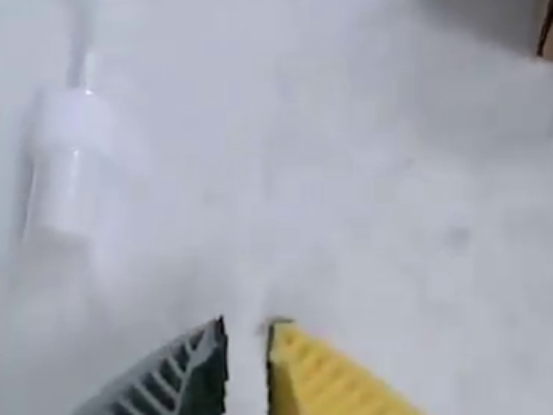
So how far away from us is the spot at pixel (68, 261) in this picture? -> Around 7.3 inches.
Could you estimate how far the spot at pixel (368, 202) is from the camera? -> Around 6.9 inches.
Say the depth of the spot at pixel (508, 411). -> Around 6.0 inches.
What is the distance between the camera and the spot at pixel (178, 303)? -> Around 6.9 inches.
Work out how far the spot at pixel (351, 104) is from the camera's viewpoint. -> Around 7.4 inches.
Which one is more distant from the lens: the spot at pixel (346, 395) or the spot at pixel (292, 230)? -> The spot at pixel (292, 230).
